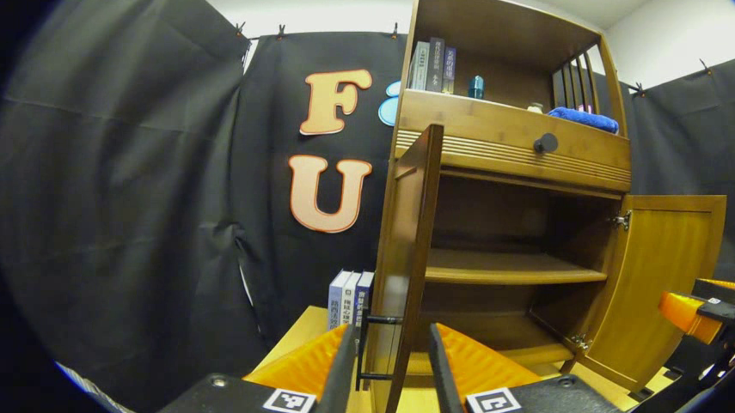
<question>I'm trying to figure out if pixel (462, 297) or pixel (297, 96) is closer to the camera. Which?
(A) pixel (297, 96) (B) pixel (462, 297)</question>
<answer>B</answer>
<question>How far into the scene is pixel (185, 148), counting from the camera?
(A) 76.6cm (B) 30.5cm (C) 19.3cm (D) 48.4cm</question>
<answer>A</answer>
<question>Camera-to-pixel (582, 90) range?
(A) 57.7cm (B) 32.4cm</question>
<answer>A</answer>
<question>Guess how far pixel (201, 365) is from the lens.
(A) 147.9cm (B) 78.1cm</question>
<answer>B</answer>
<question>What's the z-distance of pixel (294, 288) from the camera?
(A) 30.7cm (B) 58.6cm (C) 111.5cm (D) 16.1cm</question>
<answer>C</answer>
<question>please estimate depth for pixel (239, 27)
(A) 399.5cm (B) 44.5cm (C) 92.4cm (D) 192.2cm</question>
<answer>C</answer>
